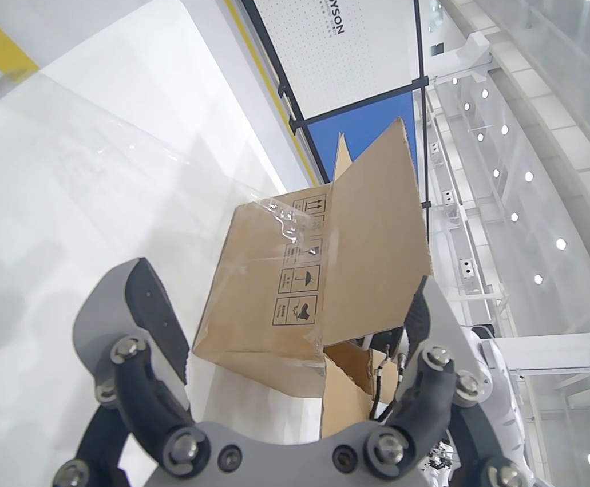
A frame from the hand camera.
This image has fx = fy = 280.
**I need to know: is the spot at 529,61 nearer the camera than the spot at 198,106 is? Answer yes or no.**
no

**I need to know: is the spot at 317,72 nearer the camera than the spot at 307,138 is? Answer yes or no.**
yes

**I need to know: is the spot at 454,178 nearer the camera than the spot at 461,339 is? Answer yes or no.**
no

